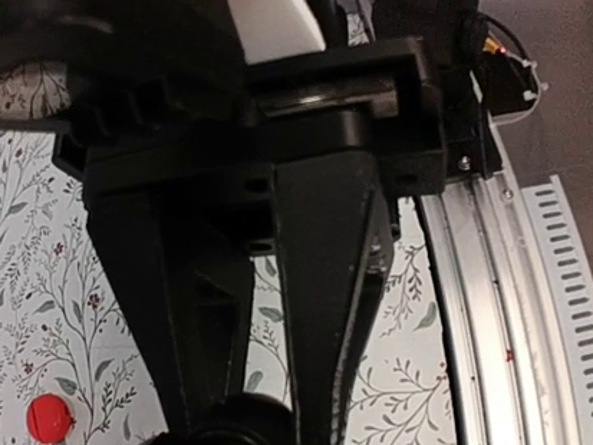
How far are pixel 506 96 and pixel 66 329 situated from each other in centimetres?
49.6

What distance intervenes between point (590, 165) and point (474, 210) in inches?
4.85

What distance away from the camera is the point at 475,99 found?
43.2cm

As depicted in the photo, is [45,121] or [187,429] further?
[187,429]

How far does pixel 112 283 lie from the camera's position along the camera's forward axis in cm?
10.6

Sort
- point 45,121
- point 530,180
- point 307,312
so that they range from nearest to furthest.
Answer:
point 45,121
point 307,312
point 530,180

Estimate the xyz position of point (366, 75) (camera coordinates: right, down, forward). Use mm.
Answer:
(16, -33, 106)

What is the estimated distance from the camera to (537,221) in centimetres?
38.4

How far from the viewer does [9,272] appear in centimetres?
50.7

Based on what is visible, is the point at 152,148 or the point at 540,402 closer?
the point at 152,148

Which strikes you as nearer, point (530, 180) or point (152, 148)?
point (152, 148)

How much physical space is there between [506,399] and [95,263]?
0.406m

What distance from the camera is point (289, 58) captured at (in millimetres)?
106

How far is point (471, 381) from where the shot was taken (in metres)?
0.343

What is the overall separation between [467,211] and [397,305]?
101mm

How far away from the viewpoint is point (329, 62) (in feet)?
0.339

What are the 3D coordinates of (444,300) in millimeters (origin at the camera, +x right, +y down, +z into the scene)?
(119, 61, 377)

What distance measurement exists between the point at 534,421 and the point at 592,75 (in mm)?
341

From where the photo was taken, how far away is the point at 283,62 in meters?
0.106

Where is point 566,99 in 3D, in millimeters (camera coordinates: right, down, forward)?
(268, -122, 427)

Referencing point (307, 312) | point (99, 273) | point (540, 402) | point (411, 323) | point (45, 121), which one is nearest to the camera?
point (45, 121)

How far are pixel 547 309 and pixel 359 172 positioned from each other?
32.5cm

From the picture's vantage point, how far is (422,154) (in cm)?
11.3
